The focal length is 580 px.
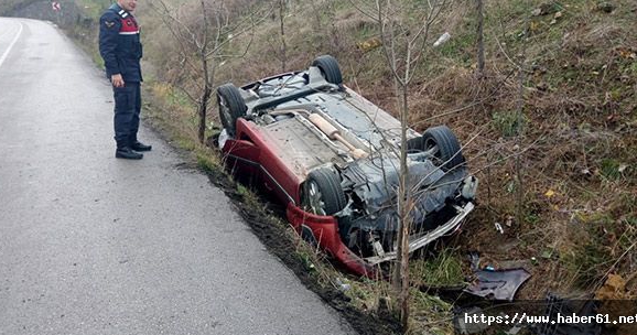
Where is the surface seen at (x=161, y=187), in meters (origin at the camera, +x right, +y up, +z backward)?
(-1.51, -0.20, -5.52)

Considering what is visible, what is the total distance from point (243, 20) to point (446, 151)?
9.03 metres

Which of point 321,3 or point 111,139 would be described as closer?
point 111,139

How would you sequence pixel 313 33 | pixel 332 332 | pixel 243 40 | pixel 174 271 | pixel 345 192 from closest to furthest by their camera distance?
pixel 332 332, pixel 174 271, pixel 345 192, pixel 313 33, pixel 243 40

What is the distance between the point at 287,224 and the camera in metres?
5.67

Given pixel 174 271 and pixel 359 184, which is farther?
pixel 359 184

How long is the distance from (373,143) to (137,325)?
2975 millimetres

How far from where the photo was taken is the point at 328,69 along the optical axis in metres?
7.26

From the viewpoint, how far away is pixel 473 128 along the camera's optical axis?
6778 millimetres

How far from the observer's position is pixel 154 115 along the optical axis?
28.5 feet

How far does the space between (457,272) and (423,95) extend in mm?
3296

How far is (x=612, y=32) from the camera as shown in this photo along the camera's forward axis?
21.4 ft

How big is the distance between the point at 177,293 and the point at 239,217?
1378 millimetres

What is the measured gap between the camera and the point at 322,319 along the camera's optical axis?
3.46 metres

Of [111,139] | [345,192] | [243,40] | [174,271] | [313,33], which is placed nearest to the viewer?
[174,271]

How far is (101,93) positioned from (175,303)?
786 cm

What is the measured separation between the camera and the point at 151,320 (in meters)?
3.39

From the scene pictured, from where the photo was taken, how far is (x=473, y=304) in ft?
14.9

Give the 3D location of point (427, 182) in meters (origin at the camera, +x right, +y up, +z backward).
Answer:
(0.93, -0.13, -4.93)

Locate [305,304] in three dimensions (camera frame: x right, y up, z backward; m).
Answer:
(-0.08, -0.86, -3.62)

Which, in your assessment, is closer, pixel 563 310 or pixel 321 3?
pixel 563 310

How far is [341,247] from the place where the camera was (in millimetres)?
4645

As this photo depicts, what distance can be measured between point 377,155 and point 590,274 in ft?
6.39
